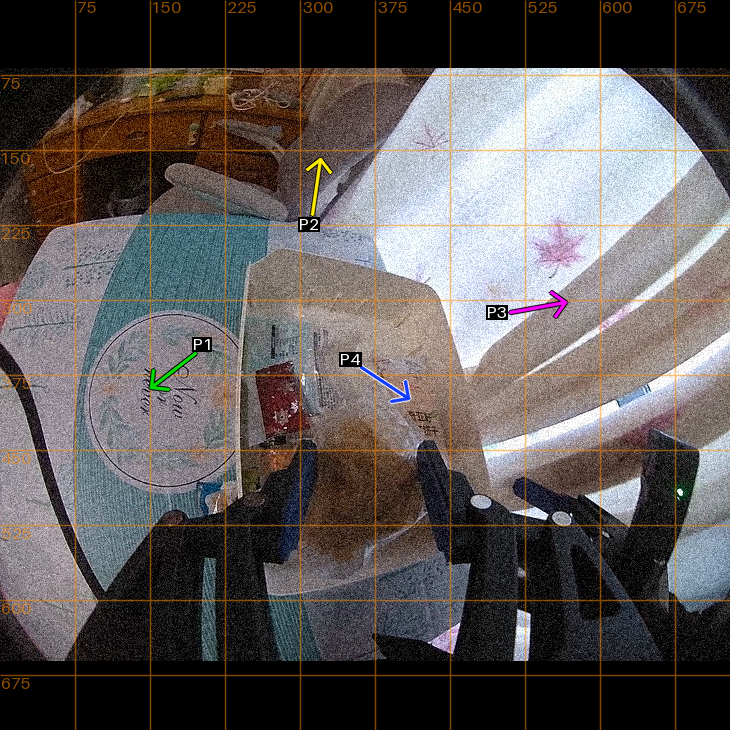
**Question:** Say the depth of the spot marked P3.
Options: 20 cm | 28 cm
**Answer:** 20 cm

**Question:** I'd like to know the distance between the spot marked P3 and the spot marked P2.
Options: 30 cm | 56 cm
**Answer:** 56 cm

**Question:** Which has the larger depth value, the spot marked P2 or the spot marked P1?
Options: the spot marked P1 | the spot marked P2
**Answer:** the spot marked P2

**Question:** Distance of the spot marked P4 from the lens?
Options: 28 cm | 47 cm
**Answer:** 28 cm

